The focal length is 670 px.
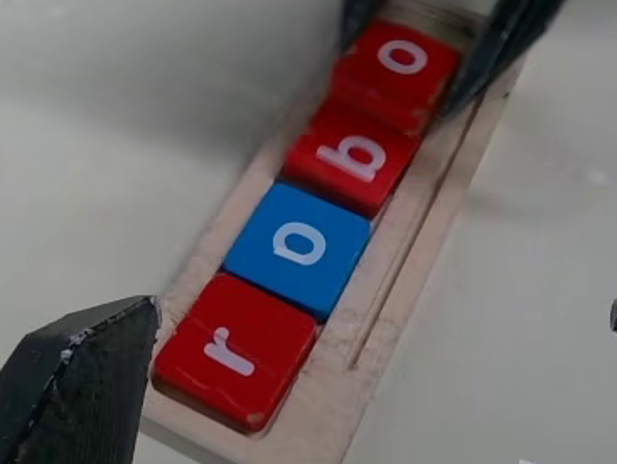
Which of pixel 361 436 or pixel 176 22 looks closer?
pixel 361 436

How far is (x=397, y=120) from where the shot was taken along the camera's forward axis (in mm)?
194

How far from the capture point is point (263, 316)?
16.6 cm

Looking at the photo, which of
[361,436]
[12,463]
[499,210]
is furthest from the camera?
[499,210]

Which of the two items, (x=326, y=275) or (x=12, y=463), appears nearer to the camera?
(x=12, y=463)

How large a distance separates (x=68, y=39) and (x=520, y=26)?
137 millimetres

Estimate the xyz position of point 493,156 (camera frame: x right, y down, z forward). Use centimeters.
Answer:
(5.6, -2.3, 20.1)

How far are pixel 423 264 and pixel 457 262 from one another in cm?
1.0

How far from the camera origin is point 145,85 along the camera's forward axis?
0.208 metres

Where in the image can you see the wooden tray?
(295,446)

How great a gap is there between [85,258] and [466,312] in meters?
0.103

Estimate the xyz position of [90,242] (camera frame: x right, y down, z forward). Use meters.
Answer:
(-0.059, 0.003, 0.181)

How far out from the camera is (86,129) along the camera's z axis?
199 millimetres

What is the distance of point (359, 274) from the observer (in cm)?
17.7

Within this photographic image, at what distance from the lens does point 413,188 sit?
192mm

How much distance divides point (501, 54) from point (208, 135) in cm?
8.6

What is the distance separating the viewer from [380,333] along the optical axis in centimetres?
16.9

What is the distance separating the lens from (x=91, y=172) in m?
0.192
